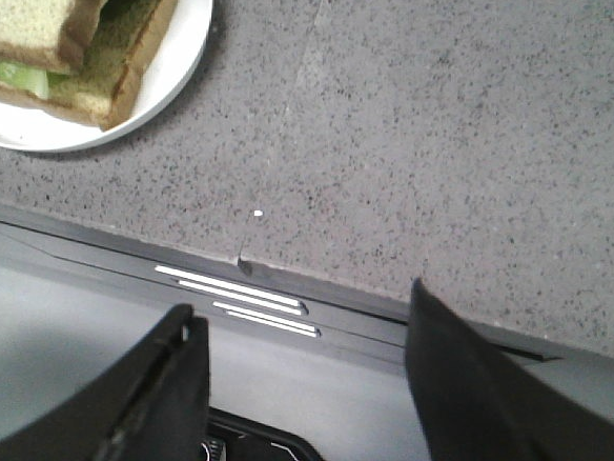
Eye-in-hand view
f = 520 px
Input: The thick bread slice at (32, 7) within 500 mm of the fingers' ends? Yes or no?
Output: Yes.
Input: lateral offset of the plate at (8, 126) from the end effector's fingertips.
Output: 7.0 in left.
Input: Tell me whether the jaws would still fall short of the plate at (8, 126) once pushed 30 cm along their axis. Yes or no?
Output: No.
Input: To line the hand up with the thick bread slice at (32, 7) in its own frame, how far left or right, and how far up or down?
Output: 5.4 in left / 2.6 in up.
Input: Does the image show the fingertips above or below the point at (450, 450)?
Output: Above.
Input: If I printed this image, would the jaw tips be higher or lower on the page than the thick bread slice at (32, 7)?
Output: Lower.
